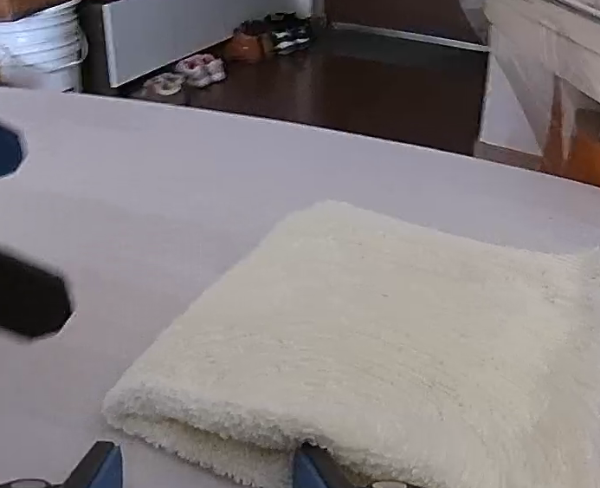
Question: Could you estimate how far the spot at pixel <246, 207> is from the camera?
[A] 16.2 centimeters [B] 30.3 centimeters [C] 56.8 centimeters [D] 106.5 centimeters
Answer: [B]

Question: Could you estimate how far the spot at pixel <414, 464> is from the camera?
[A] 74.0 centimeters [B] 15.6 centimeters [C] 34.0 centimeters
Answer: [B]

Question: Which is the closer of the two, the spot at pixel <12, 393> or the spot at pixel <383, 104>?
[A] the spot at pixel <12, 393> [B] the spot at pixel <383, 104>
Answer: [A]

Question: How far does the camera sit from the spot at pixel <367, 224>?
[A] 27.5 centimeters [B] 18.0 centimeters [C] 42.1 centimeters
Answer: [A]

Question: Tell me the distance between the camera and the spot at pixel <101, 412>.
[A] 9.1 centimeters [B] 18.6 centimeters [C] 38.0 centimeters [D] 77.4 centimeters
Answer: [B]

